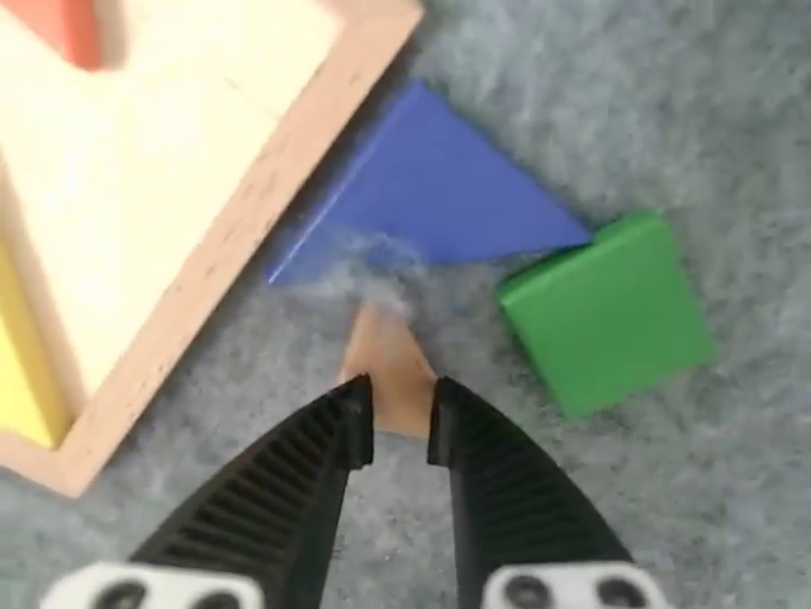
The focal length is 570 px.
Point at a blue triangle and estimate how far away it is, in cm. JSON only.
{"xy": [437, 203], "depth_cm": 10.5}
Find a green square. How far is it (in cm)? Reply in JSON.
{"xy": [607, 312], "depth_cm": 11.1}
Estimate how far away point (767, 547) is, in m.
0.149
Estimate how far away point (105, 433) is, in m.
0.115
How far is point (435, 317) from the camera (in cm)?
12.2
